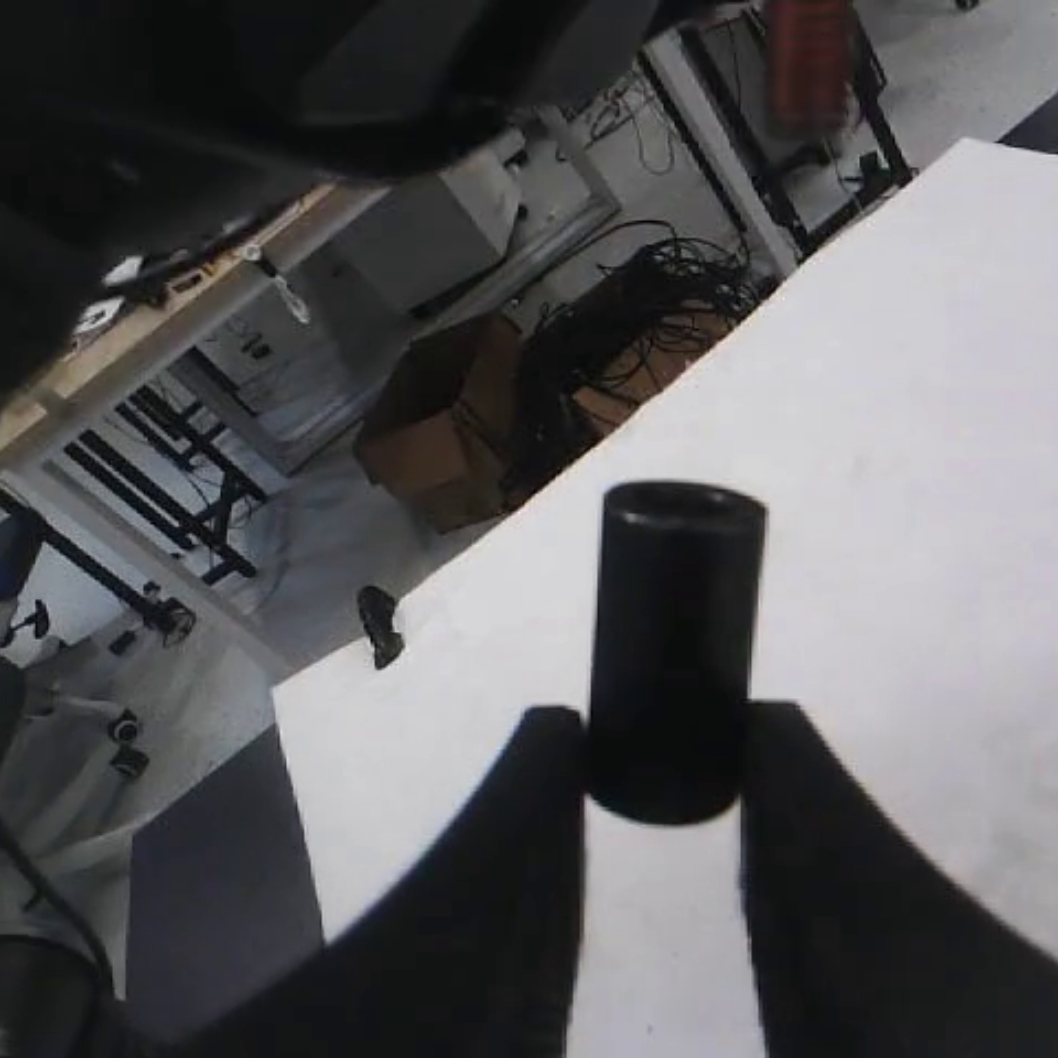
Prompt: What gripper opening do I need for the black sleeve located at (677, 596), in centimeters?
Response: 1.6 centimeters

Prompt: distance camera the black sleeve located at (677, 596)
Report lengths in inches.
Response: 4.2 inches

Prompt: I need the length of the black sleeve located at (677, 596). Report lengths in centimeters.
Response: 3.6 centimeters

